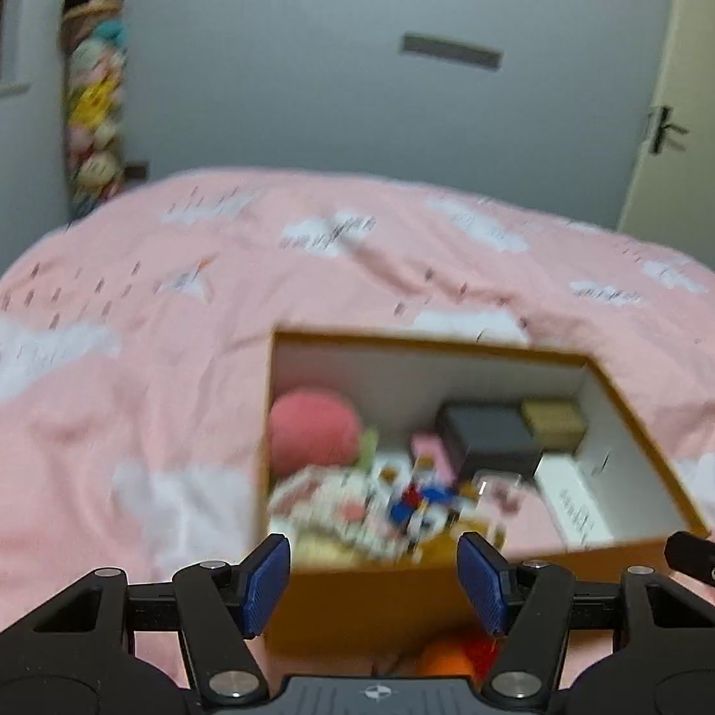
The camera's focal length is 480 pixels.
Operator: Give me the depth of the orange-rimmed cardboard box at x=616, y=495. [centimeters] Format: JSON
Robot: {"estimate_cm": 37.6}
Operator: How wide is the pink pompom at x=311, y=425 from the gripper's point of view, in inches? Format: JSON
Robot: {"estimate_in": 2.8}
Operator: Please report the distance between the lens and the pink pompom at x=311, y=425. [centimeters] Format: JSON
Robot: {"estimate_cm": 35.8}
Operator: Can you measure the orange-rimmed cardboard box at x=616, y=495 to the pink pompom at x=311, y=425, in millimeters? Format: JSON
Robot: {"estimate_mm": 263}
